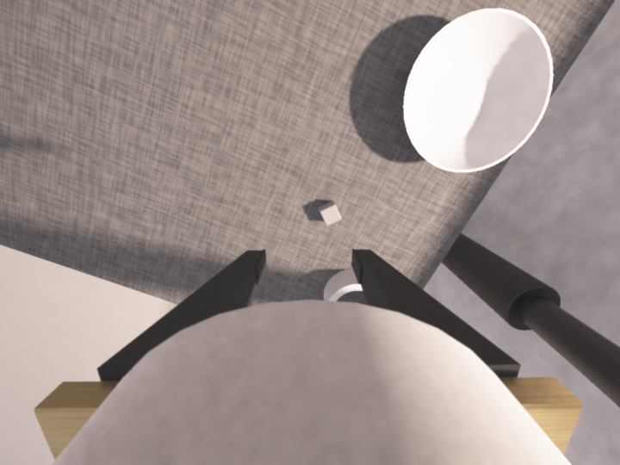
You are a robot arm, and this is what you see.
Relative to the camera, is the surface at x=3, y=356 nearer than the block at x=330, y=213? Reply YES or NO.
NO.
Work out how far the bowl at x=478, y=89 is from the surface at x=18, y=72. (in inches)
23.3
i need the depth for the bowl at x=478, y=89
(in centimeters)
33.3
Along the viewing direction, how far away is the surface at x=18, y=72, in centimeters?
32.8
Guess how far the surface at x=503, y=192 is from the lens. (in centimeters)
75.1
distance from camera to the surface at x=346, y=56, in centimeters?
32.4
